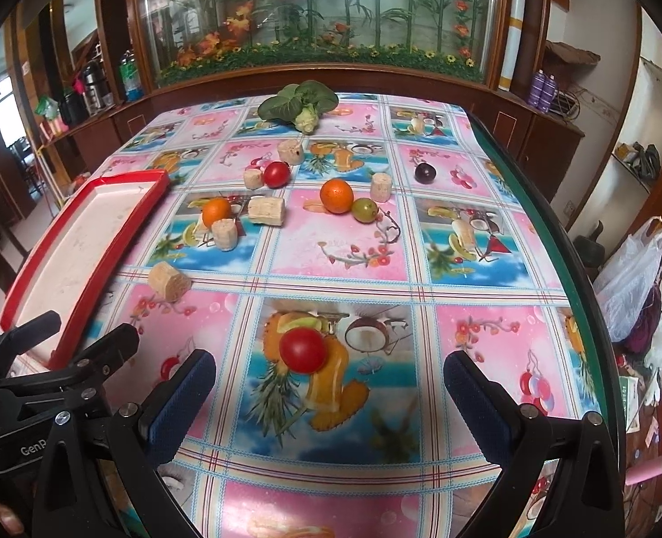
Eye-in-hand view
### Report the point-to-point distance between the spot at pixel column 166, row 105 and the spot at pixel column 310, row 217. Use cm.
141.3 cm

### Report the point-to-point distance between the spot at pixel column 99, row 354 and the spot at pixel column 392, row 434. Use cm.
17.4 cm

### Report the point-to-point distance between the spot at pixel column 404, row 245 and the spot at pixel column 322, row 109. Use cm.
32.0 cm

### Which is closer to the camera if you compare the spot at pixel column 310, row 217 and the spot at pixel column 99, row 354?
the spot at pixel column 99, row 354

